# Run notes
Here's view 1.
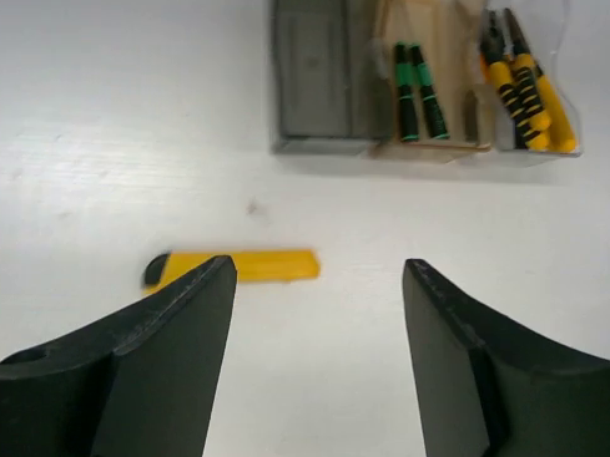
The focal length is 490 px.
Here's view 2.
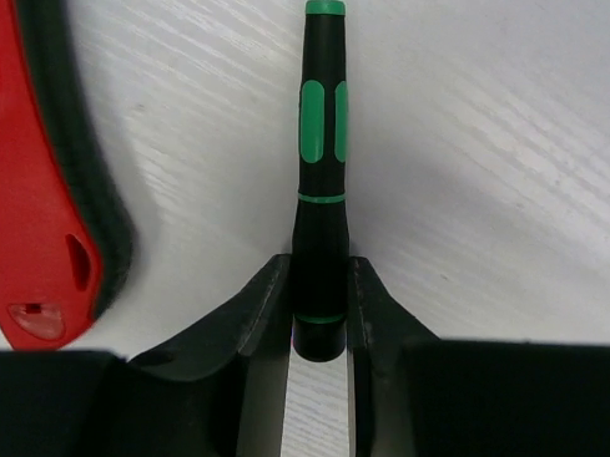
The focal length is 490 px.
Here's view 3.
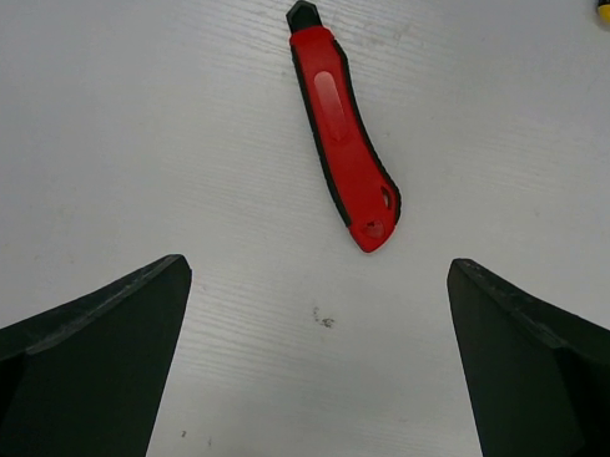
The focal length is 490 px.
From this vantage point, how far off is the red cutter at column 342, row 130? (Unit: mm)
287 millimeters
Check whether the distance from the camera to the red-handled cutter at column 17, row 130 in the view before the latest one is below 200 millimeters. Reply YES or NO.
YES
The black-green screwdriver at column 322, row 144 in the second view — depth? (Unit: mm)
124 millimeters
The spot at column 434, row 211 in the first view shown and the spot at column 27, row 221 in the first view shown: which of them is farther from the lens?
The spot at column 434, row 211 in the first view shown
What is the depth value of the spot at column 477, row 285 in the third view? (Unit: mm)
121 millimeters
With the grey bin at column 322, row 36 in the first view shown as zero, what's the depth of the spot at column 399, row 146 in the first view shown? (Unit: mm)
-58 millimeters
